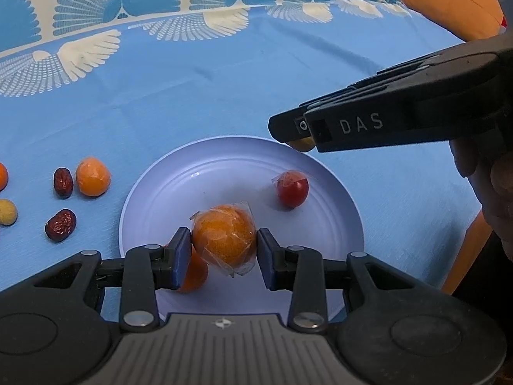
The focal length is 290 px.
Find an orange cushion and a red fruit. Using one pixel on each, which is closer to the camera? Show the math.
Orange cushion: pixel (446, 6), depth ≈ 87.3 cm
Red fruit: pixel (292, 186), depth ≈ 24.9 cm
Depths: 24.9 < 87.3
Closer: red fruit
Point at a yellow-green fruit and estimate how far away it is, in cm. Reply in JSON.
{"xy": [4, 210], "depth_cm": 21.2}
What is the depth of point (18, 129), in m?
0.314
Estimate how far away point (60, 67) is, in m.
0.413
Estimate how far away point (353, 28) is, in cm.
63.8
